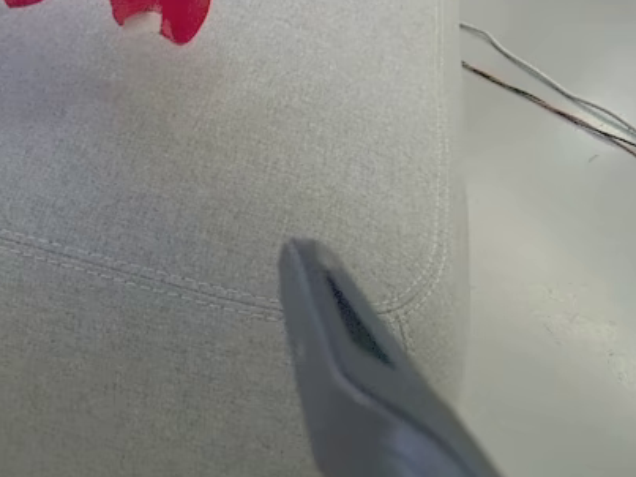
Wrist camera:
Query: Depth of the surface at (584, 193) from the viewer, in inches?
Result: around 45.8 inches
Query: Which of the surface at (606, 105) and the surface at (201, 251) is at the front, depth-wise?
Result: the surface at (201, 251)
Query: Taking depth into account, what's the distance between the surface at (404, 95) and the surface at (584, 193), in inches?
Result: around 29.2 inches
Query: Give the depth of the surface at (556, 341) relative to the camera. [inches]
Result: around 35.4 inches
